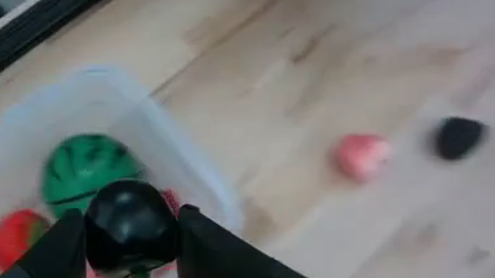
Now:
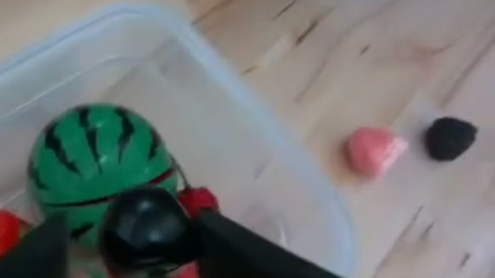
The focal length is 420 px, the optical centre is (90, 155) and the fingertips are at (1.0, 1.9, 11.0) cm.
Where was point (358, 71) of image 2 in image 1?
[360, 81]
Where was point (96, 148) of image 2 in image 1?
[73, 164]
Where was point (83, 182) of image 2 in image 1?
[62, 188]
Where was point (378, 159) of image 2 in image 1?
[360, 163]
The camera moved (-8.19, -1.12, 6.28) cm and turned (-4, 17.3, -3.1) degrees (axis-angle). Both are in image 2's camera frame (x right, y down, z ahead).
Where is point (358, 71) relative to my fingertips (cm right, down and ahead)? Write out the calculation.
In image 1: (360, 81)
Lens distortion: small
Corrected for the turn = (360, 81) rotated by (4, -17.3, 3.1) degrees = (212, 72)
Shift in x = 212 − 358 = -146 px
Pixels from centre = 212 − 90 = 122 px
Depth = (focal length × move right − pixels from centre × move ahead) / shift = (420 × (-8.19) − 122 × 6.28) / (-146) = (-3439.8 − 766.16) / (-146) = -4205.96 / (-146) = 28.8 cm
Right of the camera ≈ 18.6 cm
Down from the camera ≈ -5.8 cm
From the fingertips = (right, down, depth) − fingertips = (18.6, -5.8, 28.8) − (1.0, 1.9, 11.0) = (17.6, -7.7, 17.8) cm
Between the fingers? no
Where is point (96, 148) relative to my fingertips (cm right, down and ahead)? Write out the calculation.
In image 1: (73, 164)
Lens distortion: small
Corrected for the turn = (73, 164) rotated by (4, -17.3, 3.1) degrees = (-59, 130)
Shift in x = -59 − 96 = -155 px
Pixels from centre = -59 − 90 = -149 px
Depth = (focal length × move right − pixels from centre × move ahead) / shift = (420 × (-8.19) − (-149) × 6.28) / (-155) = (-3439.8 − (-935.72)) / (-155) = -2504.08 / (-155) = 16.2 cm
Right of the camera = (x − centre x) × depth / focal length = (96 − 90) × 16.2 / 420 = 0.2 cm
Down from the camera = (y − centre y) × depth / focal length = (148 − 155) × 16.2 / 420 = -0.3 cm
From the fingertips = (right, down, depth) − fingertips = (0.2, -0.3, 16.2) − (1.0, 1.9, 11.0) = (-0.8, -2.2, 5.2) cm
Between the fingers? no
